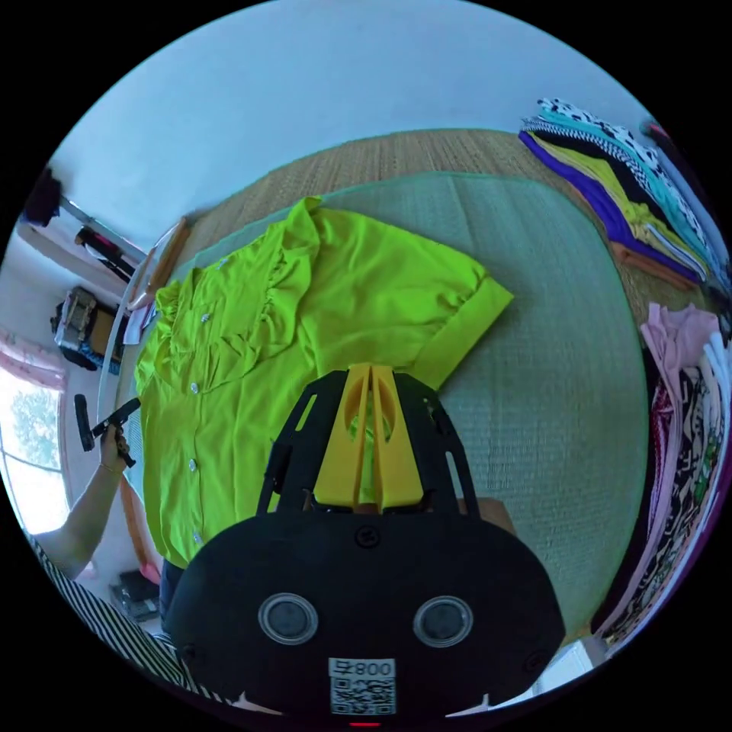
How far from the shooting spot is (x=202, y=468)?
12.74 inches

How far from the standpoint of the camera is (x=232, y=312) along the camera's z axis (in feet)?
1.258

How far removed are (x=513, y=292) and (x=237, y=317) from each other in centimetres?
47.5

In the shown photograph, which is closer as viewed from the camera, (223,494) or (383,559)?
(383,559)

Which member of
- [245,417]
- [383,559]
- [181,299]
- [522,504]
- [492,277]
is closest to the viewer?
[383,559]

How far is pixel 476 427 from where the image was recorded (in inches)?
8.47

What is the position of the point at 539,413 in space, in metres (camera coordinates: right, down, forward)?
(0.195, 0.045, 0.197)

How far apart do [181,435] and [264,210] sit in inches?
24.75

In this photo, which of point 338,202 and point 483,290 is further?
point 338,202

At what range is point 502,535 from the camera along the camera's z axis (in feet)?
0.140

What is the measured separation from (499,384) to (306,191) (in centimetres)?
60.7

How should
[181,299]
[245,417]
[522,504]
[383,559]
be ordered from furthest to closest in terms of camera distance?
[181,299] > [245,417] > [522,504] > [383,559]

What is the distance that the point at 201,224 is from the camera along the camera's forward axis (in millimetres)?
647

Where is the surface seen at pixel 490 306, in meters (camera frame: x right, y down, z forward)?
(0.143, -0.078, 0.220)

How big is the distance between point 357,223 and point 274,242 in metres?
0.194

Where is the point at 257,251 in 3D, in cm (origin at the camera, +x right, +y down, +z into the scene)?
(-25.5, -28.1, 40.4)

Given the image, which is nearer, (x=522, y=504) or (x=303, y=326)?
(x=522, y=504)

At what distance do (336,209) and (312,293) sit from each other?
0.220m

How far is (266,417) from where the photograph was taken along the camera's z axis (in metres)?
0.300

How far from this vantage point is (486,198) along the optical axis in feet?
0.886

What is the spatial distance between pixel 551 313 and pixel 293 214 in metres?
0.446

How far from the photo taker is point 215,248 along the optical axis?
1.650 ft

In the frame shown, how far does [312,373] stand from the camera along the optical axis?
0.913 ft
